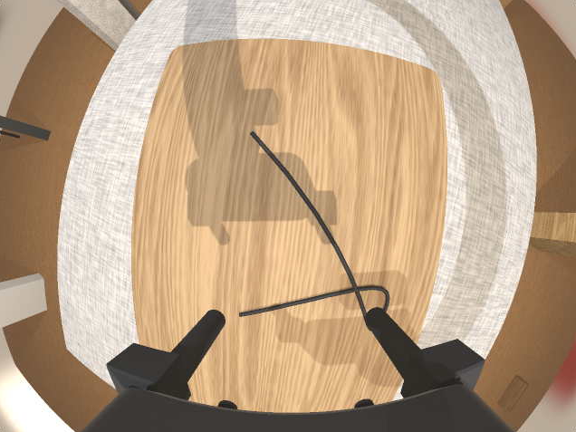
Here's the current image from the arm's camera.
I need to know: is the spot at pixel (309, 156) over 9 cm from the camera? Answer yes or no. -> Yes.
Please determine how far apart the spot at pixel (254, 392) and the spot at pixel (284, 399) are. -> That's roughly 4.2 cm.
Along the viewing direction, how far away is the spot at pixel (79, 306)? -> Roughly 24.0 cm from the viewpoint.
